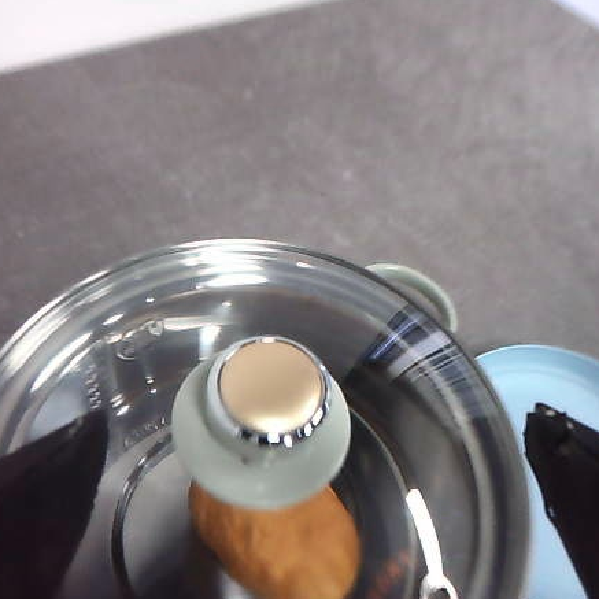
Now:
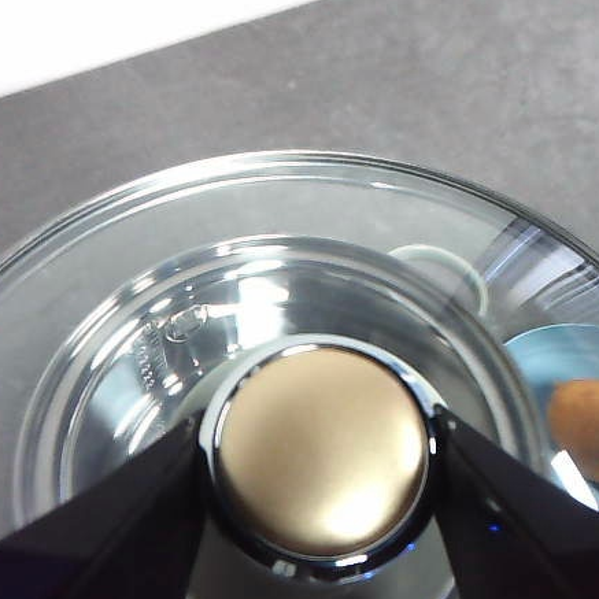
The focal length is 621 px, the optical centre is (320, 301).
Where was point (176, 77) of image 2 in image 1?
[126, 79]
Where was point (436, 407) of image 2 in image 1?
moved
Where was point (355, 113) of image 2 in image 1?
[313, 127]
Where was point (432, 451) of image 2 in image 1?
moved
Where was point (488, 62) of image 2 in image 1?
[443, 85]
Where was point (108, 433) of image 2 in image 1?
hidden
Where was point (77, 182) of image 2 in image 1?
[16, 184]
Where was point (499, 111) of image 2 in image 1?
[454, 133]
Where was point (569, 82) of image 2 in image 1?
[519, 109]
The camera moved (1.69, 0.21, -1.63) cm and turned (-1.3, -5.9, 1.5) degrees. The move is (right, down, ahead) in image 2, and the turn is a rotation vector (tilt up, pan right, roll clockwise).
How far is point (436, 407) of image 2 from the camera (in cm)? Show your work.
In image 1: it moved, so can't triangulate
Estimated depth ~ 12.0 cm
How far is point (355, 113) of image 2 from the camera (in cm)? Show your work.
In image 1: (313, 127)
Lens distortion: small
Corrected for the turn = (313, 127) rotated by (1.3, 5.9, -1.5) degrees = (372, 110)
Disparity in x = 372 - 355 = 17 px
Pixels from centre = 372 - 320 = 52 px
Depth = (focal length * move right - pixels from centre * move ahead) / disparity = (621 * 1.69 - 52 * (-1.63)) / 17 = (1049.49 - (-84.76)) / 17 = 1134.25 / 17 = 66.7 cm
